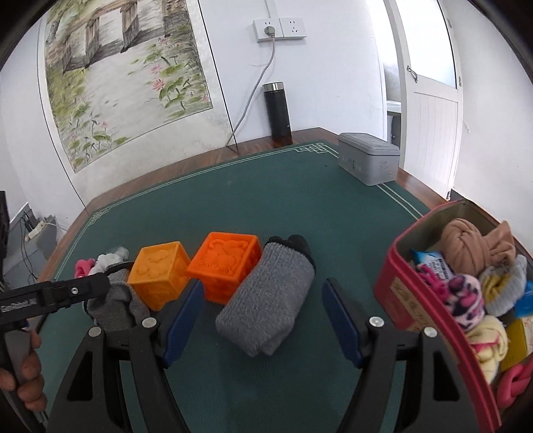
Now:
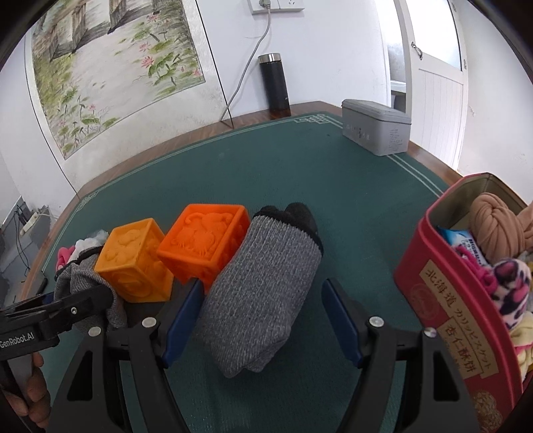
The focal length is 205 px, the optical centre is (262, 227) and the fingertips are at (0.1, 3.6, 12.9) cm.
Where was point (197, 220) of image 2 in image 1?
[219, 246]
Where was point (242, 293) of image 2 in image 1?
[262, 293]
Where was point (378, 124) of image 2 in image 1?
[369, 158]
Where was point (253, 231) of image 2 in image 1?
[268, 252]
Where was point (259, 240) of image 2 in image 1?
[273, 259]
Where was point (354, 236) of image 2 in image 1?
[342, 257]
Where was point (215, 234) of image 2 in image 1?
[235, 257]
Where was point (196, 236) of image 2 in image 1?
[219, 258]
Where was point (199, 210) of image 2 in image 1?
[219, 237]
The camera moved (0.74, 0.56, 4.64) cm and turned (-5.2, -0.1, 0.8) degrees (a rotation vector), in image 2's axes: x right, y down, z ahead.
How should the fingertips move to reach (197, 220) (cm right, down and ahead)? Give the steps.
In image 1: (219, 246)
Lens distortion: small
Without the rotation = (219, 246) rotated by (5.2, 0.1, -0.8) degrees = (220, 228)
Shift in x = 220 − 197 = 23 px
Pixels from centre = 220 − 262 = -42 px
Depth = (focal length × move right − pixels from centre × move ahead) / shift = (205 × 0.74 − (-42) × 4.64) / 23 = (151.7 − (-194.88)) / 23 = 346.58 / 23 = 15.1 cm
Right of the camera = (x − centre x) × depth / focal length = (197 − 262) × 15.1 / 205 = -4.8 cm
Down from the camera = (y − centre y) × depth / focal length = (220 − 227) × 15.1 / 205 = -0.5 cm
Offset = (right, down, depth) − fingertips = (-4.8, -0.5, 15.1) − (0.1, 3.6, 12.9) = (-4.9, -4.1, 2.2) cm
If I closed now, would that point be between the fingertips? no
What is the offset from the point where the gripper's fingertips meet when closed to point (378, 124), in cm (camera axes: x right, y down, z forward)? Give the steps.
In image 1: (369, 158)
Lens distortion: too large to triangulate
Estimated depth ≈ 23.2 cm
Right of the camera ≈ 16.7 cm
Down from the camera ≈ -14.7 cm
Offset = (right, down, depth) − fingertips = (16.7, -14.7, 23.2) − (0.1, 3.6, 12.9) = (16.6, -18.3, 10.3) cm
If I closed now, would that point be between the fingertips? no
